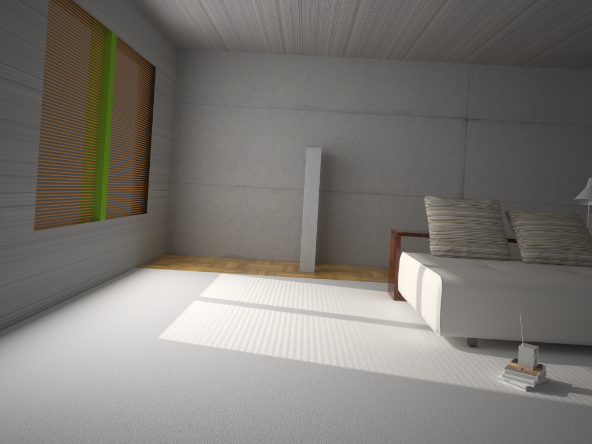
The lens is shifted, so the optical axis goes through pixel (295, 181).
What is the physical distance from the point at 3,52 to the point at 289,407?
2.90 metres

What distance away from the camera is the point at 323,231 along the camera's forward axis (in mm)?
7756

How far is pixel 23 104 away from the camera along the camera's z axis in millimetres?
3687

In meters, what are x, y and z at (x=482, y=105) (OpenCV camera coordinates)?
(2.82, -1.14, 7.73)

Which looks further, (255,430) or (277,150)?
(277,150)

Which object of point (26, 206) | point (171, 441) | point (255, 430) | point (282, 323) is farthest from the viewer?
point (282, 323)

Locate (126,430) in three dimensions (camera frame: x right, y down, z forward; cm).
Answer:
(-75, 110, 226)

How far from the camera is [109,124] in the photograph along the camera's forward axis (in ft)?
17.4

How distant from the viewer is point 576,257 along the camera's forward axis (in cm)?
488

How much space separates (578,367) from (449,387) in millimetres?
1152

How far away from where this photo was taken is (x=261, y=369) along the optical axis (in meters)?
3.10

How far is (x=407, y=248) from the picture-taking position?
7.73 meters

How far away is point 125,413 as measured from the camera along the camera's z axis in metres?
2.42

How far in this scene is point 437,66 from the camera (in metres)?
7.76

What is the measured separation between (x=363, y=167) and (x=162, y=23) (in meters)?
3.50

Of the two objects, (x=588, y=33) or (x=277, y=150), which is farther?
(x=277, y=150)

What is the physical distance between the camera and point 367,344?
148 inches

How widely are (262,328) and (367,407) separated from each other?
1511 mm

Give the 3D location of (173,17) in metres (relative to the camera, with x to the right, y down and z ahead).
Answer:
(-1.52, -2.04, 6.34)

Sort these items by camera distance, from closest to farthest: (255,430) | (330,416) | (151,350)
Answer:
1. (255,430)
2. (330,416)
3. (151,350)

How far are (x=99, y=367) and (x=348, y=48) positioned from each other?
5.59m

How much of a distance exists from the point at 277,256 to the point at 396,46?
11.5 ft

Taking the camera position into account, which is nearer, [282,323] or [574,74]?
[282,323]
